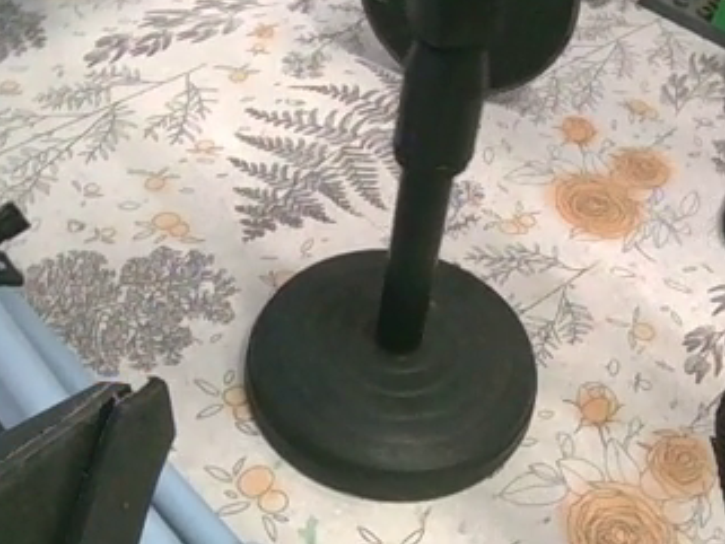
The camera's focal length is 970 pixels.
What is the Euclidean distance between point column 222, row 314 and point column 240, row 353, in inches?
0.8 inches
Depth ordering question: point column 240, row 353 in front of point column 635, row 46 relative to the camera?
yes
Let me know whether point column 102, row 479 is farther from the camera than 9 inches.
no
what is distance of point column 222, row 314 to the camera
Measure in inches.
15.2 inches
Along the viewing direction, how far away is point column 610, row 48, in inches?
21.5 inches
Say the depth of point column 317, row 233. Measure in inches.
16.6 inches
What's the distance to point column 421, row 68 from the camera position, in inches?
10.3 inches
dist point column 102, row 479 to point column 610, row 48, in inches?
18.7 inches
